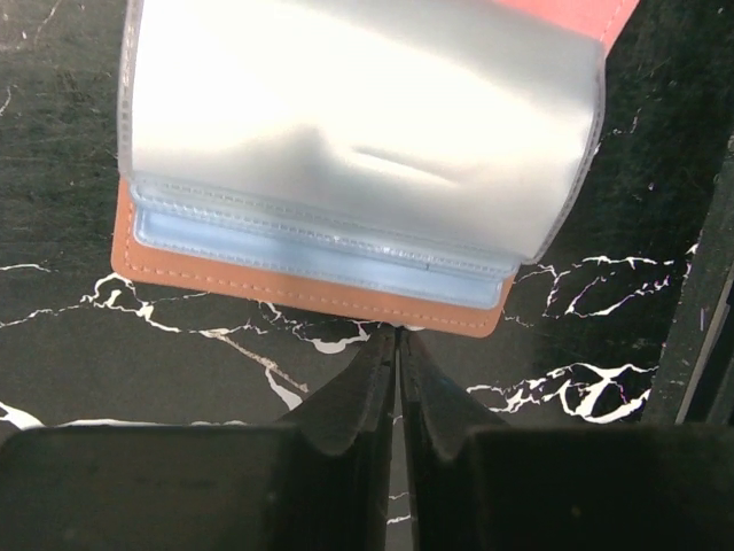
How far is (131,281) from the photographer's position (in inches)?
5.26

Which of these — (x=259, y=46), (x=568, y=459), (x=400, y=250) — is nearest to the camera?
(x=568, y=459)

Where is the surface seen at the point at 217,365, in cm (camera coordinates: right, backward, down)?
(-4.3, -14.8, 2.6)

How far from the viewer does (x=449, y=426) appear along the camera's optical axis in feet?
0.246

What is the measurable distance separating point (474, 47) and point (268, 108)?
43mm

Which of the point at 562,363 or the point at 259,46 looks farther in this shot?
the point at 562,363

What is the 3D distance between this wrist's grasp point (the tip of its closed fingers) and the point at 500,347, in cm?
3.6

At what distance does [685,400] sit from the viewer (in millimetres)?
194

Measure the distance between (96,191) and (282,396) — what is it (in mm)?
76

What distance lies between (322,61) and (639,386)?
0.507 feet

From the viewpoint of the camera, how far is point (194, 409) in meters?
0.154

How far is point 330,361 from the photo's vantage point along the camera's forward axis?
152 millimetres

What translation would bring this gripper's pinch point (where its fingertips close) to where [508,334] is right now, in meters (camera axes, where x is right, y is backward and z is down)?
(0.037, -0.006, 0.000)

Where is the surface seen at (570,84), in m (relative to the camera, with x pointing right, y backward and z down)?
(0.044, -0.104, -0.041)

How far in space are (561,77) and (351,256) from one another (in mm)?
62

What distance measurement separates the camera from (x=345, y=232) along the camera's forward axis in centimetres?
11.6

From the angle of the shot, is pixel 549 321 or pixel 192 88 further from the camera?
pixel 549 321

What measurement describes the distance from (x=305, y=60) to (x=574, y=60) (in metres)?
0.058

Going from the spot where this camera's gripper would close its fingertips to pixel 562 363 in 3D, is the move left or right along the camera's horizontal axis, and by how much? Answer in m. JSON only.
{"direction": "right", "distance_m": 0.058}

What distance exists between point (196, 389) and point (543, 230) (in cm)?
10.9

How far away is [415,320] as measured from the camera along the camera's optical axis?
13.8 centimetres

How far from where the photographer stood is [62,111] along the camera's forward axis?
115 mm

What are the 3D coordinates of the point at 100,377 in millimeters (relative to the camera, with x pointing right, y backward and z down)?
(-75, -145, 29)

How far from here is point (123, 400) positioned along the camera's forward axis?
0.149 m

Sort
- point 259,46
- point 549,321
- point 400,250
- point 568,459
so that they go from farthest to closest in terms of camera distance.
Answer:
1. point 549,321
2. point 400,250
3. point 259,46
4. point 568,459

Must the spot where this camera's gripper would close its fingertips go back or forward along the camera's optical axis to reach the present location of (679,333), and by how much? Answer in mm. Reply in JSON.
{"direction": "forward", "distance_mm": 23}
